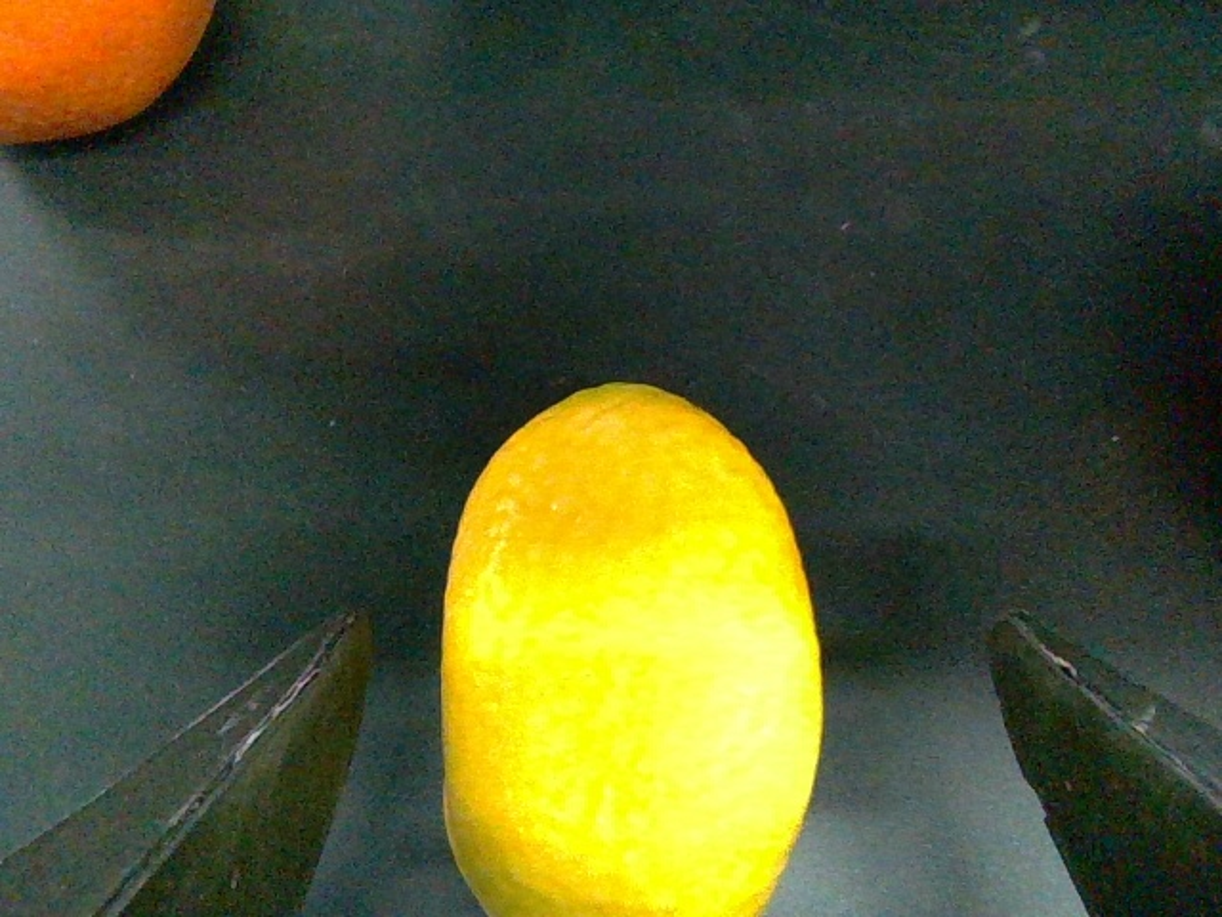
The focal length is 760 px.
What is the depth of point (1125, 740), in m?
0.077
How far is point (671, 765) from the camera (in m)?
0.080
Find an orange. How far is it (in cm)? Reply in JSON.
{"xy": [86, 58], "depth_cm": 14.8}
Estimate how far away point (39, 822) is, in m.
0.127
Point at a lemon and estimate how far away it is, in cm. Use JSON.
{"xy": [631, 660], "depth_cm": 8.3}
